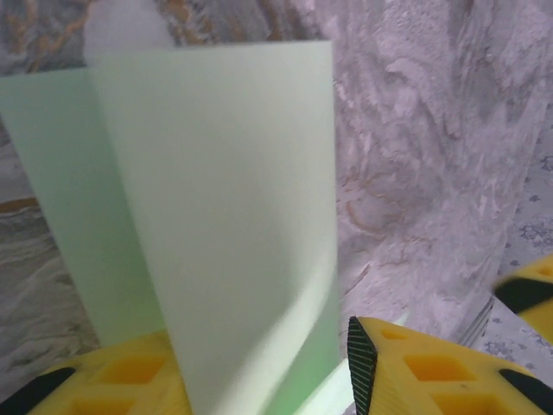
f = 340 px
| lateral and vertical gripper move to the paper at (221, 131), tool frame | 2 centimeters to the left, 5 centimeters up |
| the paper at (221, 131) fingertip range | 6 centimeters |
